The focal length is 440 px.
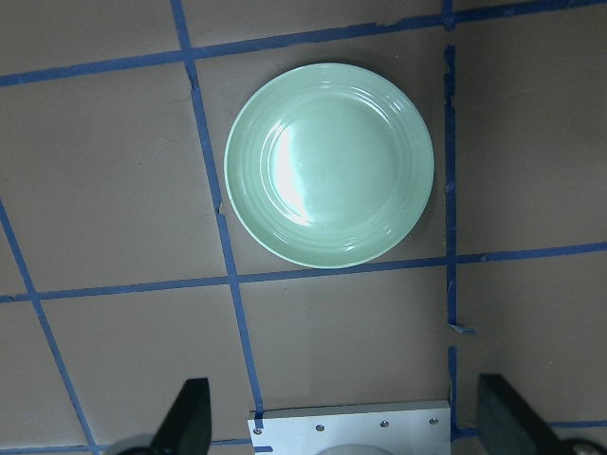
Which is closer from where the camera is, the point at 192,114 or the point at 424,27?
the point at 424,27

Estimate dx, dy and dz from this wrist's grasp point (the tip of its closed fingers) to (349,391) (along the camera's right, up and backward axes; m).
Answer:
(0.041, -0.141, -0.379)

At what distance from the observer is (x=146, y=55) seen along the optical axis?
0.411m

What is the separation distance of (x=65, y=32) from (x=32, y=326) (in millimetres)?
342

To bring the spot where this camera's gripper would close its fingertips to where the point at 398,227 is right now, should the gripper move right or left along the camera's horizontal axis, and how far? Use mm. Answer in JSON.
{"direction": "right", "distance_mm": 82}

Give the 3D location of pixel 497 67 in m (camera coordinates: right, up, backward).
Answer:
(0.174, 0.147, -0.399)

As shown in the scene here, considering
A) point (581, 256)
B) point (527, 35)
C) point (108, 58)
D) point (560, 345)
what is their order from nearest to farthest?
1. point (527, 35)
2. point (108, 58)
3. point (581, 256)
4. point (560, 345)

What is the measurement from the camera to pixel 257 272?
48.8 cm

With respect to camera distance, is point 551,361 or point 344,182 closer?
point 344,182

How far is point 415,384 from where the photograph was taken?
1.738ft

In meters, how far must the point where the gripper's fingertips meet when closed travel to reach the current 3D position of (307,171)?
0.302

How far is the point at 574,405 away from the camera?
529 mm

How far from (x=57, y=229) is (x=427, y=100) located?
0.410m

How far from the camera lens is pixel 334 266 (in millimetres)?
461

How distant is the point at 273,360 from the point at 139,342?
163 millimetres

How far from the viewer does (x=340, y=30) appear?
1.293ft

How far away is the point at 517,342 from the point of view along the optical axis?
0.502 metres

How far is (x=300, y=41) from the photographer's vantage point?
1.310 ft

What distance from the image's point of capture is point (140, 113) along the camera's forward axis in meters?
0.431

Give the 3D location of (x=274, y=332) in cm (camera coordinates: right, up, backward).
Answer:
(-3.7, -12.1, -51.5)

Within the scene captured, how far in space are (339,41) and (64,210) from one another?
1.100 feet

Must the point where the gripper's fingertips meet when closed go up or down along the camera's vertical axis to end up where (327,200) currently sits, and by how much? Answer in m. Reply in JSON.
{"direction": "up", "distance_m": 0.087}

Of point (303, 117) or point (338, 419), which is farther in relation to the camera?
point (338, 419)

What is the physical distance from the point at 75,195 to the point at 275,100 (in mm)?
238

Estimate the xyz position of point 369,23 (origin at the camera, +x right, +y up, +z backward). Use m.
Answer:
(0.056, 0.183, -0.391)

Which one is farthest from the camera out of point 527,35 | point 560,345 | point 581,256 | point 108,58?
point 560,345

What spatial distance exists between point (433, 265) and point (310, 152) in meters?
0.181
